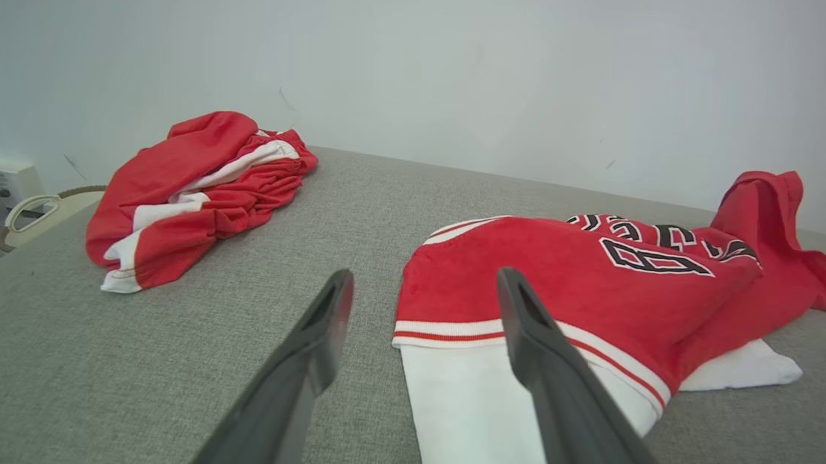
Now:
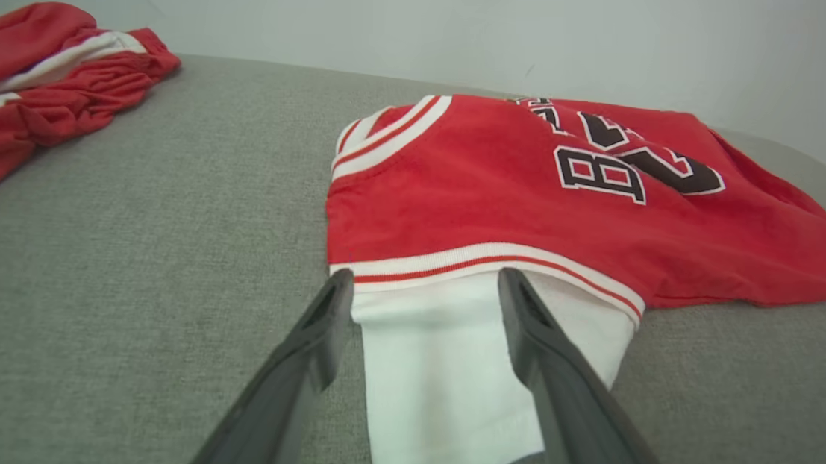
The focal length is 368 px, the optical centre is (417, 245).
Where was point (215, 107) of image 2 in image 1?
[351, 208]
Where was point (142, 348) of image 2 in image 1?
[311, 445]
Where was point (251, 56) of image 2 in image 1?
[361, 144]
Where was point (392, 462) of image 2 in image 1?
out of view
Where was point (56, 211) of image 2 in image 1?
[235, 302]
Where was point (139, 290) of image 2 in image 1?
hidden
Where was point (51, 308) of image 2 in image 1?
[236, 396]
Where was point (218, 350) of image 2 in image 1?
[373, 455]
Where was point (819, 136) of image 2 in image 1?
out of view
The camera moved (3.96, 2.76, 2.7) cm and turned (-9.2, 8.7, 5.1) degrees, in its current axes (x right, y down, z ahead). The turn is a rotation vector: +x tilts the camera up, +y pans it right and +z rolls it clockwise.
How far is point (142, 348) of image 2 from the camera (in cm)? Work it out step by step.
In image 1: (311, 445)
Lens distortion: small
Corrected for the turn = (311, 445) rotated by (9.2, -8.7, -5.1) degrees = (273, 393)
Shift in x = 273 - 142 = 131 px
Pixels from centre = 273 - 417 = -144 px
Depth = (focal length * move right - pixels from centre * move ahead) / shift = (368 * 3.96 - (-144) * 2.7) / 131 = (1457.28 - (-388.8)) / 131 = 1846.08 / 131 = 14.1 cm
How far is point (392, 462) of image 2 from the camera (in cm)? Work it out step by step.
In image 1: out of view, so can't triangulate
Depth ≈ 12.3 cm
